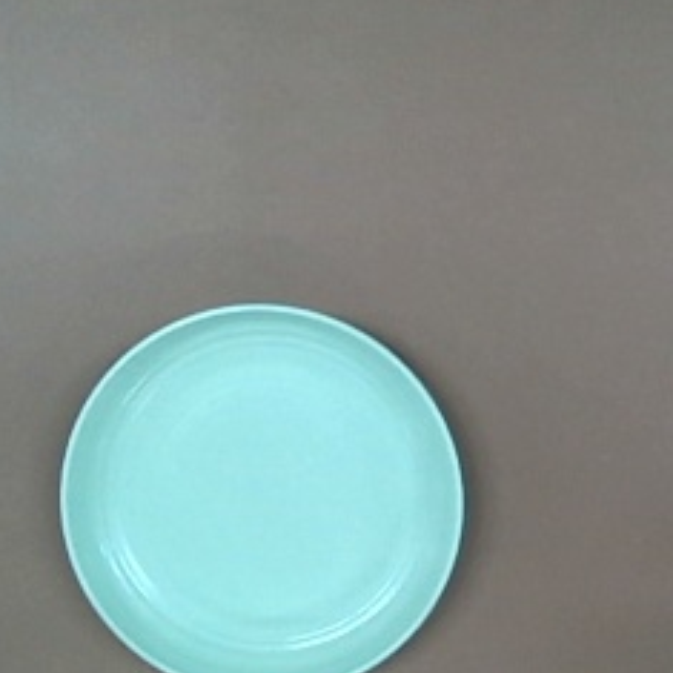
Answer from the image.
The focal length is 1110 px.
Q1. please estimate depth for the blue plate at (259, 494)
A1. 569 mm

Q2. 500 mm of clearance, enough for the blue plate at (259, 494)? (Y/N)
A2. Y

